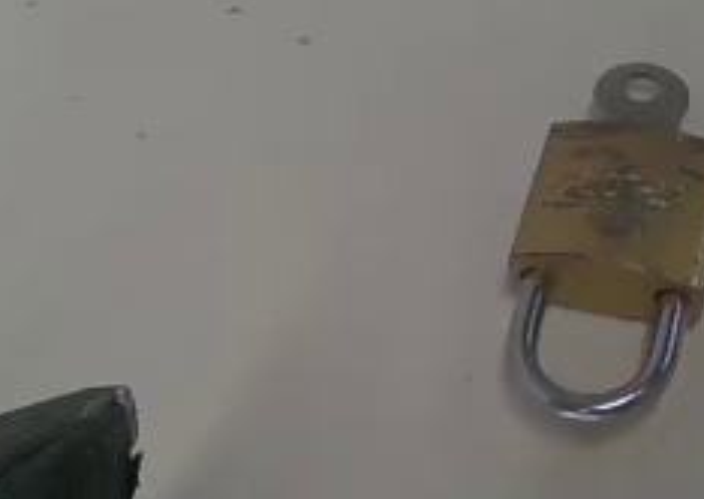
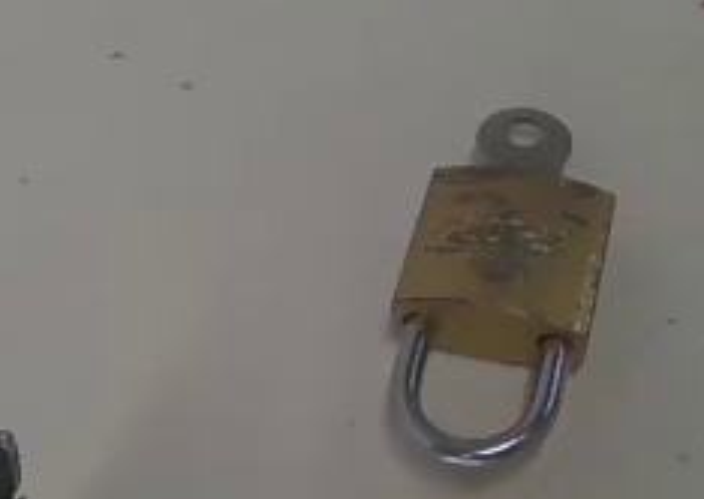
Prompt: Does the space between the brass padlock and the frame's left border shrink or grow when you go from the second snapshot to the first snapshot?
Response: grow

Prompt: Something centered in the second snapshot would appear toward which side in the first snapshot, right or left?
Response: right

